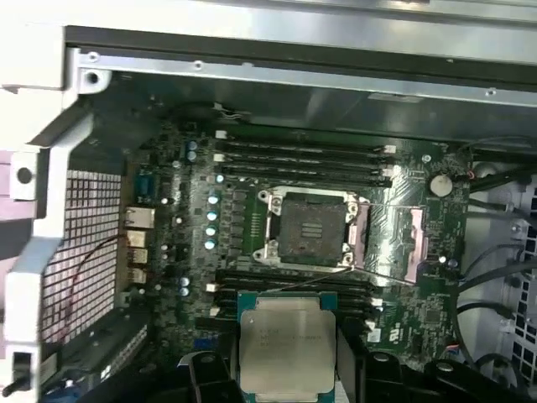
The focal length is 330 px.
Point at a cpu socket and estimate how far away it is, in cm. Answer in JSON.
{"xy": [314, 234], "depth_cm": 30.7}
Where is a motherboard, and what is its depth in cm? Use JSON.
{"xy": [252, 207], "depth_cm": 31.0}
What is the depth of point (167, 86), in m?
0.217
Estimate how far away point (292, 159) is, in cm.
30.6
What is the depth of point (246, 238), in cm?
31.1
